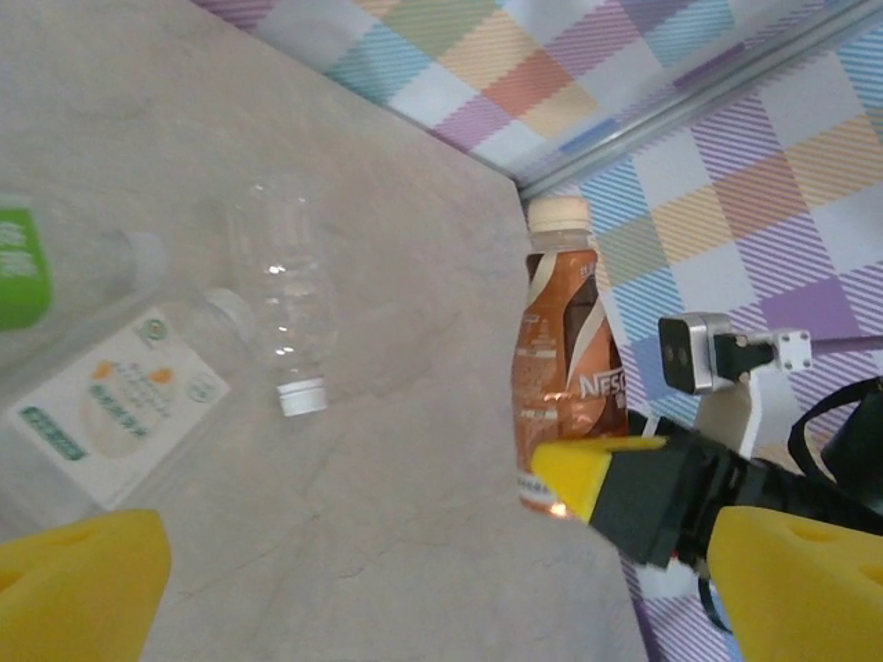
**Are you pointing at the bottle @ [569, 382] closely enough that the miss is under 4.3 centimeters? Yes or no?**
no

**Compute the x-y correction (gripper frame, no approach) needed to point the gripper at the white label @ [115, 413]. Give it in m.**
The gripper should go 0.148 meters left and 0.071 meters down.

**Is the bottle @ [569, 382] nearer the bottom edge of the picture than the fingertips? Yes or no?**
No.

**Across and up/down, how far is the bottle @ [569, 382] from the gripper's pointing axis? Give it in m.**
Aligning the claw with the bottle @ [569, 382] in the end effector's frame takes 0.066 meters right and 0.067 meters down.

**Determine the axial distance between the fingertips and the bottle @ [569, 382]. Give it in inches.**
6.3 inches forward.

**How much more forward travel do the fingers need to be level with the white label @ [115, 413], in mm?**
The white label @ [115, 413]: 140 millimeters.

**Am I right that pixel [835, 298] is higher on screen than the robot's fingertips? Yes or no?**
Yes.

